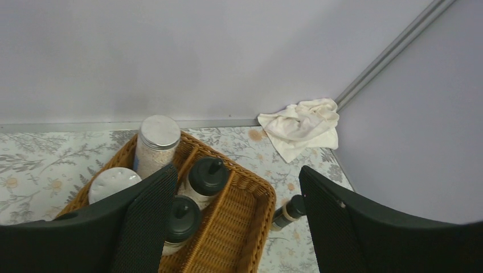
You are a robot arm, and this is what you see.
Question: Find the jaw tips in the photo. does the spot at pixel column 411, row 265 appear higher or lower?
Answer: lower

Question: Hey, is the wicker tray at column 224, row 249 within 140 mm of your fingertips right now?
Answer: no

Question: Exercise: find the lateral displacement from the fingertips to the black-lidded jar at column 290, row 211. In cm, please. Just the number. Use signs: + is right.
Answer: 9.2

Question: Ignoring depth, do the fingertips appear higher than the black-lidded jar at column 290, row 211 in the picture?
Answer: yes

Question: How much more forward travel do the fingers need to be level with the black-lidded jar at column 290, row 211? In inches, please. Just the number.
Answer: 4.2

